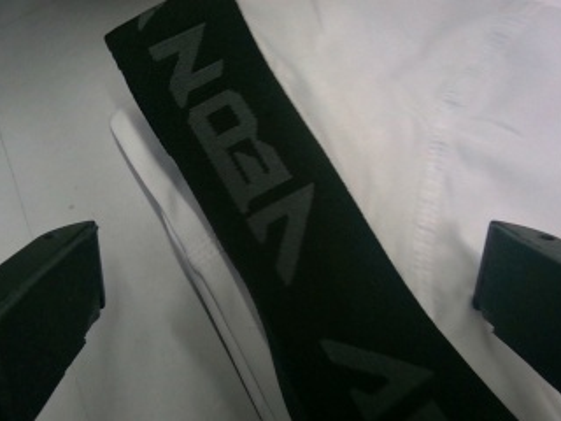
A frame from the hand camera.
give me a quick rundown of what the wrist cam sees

White fabric with visible stitching lies on a pale surface, and a wide dark elastic band with grey lettering runs diagonally across it. Dark gripper fingers show at the left and right edges.

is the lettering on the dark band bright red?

No, the lettering is grey.

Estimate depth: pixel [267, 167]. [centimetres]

approx. 9.6 cm

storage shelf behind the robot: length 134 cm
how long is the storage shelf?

134 cm

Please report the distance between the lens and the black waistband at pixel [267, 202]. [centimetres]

approx. 9.3 cm

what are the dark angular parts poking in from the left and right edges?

They look like the gripper's own fingers.

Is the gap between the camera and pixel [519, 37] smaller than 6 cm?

nope

